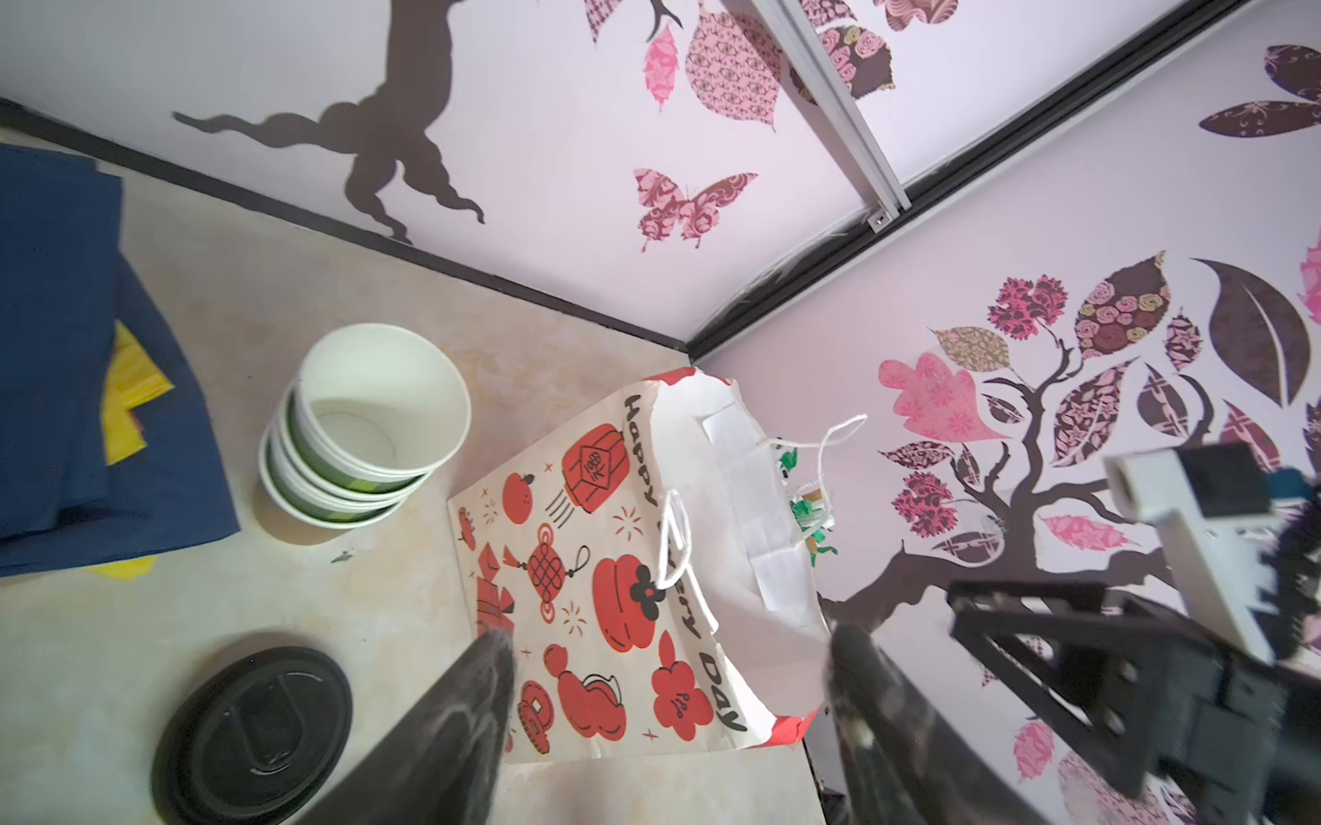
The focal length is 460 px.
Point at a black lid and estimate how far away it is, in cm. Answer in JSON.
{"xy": [254, 740], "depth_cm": 26.4}
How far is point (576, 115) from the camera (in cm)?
48.7
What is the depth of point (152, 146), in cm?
38.2
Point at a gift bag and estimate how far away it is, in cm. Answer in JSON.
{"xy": [635, 557], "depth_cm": 29.9}
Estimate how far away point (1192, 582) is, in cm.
21.8
